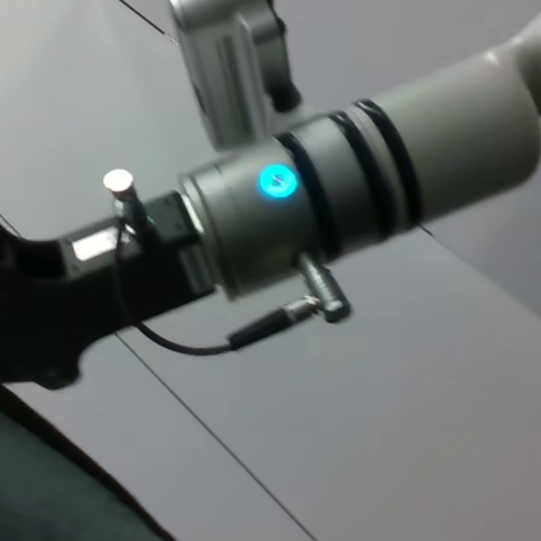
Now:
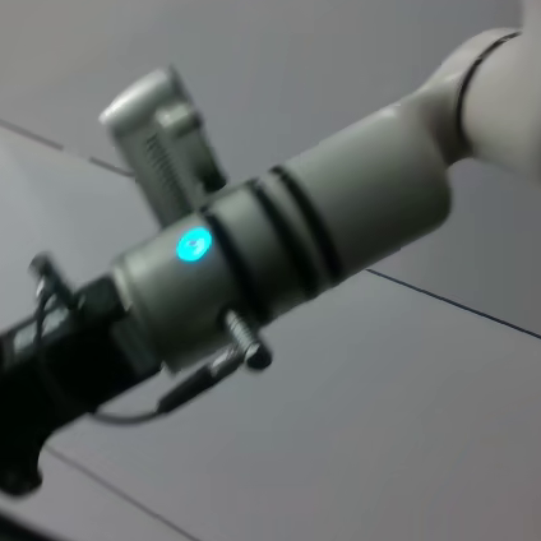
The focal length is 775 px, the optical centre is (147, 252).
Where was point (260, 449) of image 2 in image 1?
[278, 365]
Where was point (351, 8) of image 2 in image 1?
out of view
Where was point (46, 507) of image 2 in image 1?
hidden
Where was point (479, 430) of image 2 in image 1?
[487, 408]
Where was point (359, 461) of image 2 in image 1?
[366, 401]
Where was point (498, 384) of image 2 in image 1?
[518, 373]
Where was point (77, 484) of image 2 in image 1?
[102, 344]
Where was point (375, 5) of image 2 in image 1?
out of view
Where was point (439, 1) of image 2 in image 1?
out of view
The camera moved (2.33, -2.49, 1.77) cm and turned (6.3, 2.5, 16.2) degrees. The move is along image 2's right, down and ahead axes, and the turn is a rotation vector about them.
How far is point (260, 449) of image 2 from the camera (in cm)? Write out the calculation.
Match in image 1: (278, 365)
Lens distortion: small
Corrected for the turn = (278, 365) rotated by (-6.3, -2.5, -16.2) degrees = (285, 414)
Parallax in y = 414 - 449 = -35 px
Pixels from centre = 414 - 252 = 162 px
Depth = (focal length × move down - pixels from centre × move ahead) / parallax = (775 × (-2.49) - 162 × 1.77) / (-35) = (-1929.75 - 286.74) / (-35) = -2216.49 / (-35) = 63.3 cm
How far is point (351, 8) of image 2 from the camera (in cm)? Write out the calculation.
Match in image 1: out of view, so can't triangulate
Depth by eye ≈ 72.4 cm
